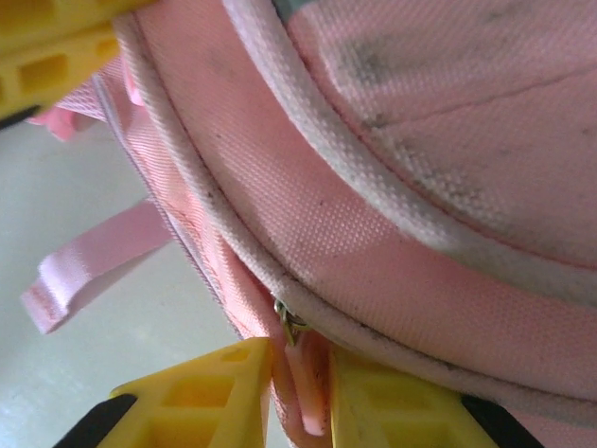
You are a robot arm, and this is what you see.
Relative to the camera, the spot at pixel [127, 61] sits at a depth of sixty-nine millimetres.
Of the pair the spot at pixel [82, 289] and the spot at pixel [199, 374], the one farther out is the spot at pixel [82, 289].
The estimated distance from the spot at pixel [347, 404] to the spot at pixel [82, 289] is one hundred seventy-one millimetres.
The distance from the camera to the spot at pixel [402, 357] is sixty-six millimetres.
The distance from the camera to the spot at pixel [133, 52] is sixty-eight millimetres.
